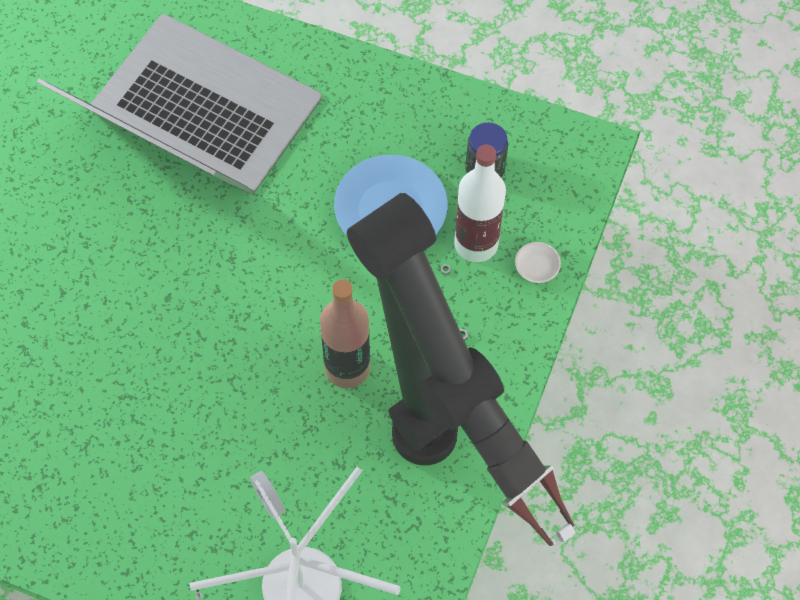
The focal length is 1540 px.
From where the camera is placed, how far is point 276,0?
12.217 feet

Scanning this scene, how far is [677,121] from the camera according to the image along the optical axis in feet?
11.760

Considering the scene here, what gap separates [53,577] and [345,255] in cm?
71.9

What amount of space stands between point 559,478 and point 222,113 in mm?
1064

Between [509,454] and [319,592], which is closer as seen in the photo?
[509,454]

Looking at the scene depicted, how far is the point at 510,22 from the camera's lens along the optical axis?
12.141 ft

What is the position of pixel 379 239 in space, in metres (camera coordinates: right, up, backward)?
(-0.026, 0.078, -1.978)

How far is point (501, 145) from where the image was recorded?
2.618m

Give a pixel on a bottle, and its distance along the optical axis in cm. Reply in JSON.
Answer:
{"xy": [480, 209], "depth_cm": 247.1}

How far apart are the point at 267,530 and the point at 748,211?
155.4cm

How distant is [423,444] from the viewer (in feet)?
7.830

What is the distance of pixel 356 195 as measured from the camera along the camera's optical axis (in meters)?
2.685

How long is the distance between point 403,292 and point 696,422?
1.406 m

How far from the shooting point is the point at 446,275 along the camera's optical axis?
8.623 ft

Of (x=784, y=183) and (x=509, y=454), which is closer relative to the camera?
(x=509, y=454)

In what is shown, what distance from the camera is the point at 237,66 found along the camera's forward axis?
2793mm

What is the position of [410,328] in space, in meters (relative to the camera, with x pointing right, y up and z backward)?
(0.014, -0.038, -2.076)

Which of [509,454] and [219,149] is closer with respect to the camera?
[509,454]
